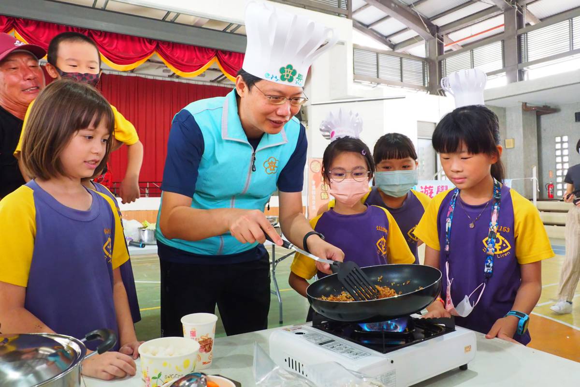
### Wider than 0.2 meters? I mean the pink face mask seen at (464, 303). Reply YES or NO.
NO.

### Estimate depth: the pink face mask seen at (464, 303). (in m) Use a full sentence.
The camera is separated from the pink face mask seen at (464, 303) by 1.49 meters.

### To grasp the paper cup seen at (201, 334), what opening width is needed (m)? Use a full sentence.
The width of the paper cup seen at (201, 334) is 0.07 meters.

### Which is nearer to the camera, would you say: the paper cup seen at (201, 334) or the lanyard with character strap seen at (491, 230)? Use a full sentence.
Between the paper cup seen at (201, 334) and the lanyard with character strap seen at (491, 230), the lens is nearest to the paper cup.

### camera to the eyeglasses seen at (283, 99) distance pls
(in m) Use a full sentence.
From the viewpoint of this photo, the eyeglasses seen at (283, 99) is 1.55 meters away.

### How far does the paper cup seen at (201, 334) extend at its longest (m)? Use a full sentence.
Taking its longest dimension, the paper cup seen at (201, 334) measures about 0.11 meters.

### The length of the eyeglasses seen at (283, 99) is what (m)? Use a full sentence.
The longest visible dimension of the eyeglasses seen at (283, 99) is 0.14 meters.

